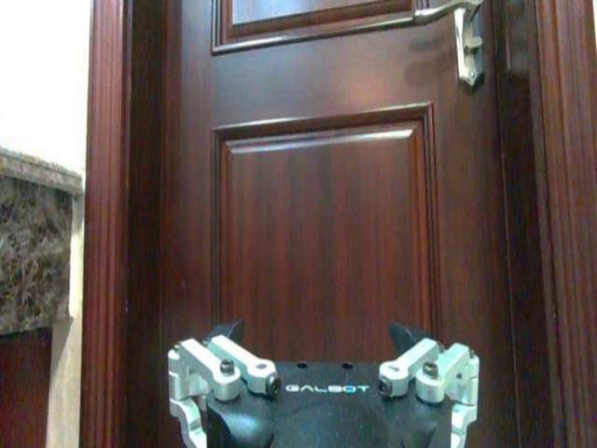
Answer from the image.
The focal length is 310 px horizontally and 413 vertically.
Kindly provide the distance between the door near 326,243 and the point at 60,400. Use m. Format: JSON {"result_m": 0.547}
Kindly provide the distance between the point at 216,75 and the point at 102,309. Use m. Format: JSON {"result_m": 0.418}
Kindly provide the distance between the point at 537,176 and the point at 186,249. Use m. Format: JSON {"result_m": 0.638}
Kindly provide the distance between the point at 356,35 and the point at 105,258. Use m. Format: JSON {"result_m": 0.581}
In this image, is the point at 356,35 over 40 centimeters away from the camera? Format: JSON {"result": true}
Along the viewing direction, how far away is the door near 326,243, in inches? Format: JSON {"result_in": 23.6}
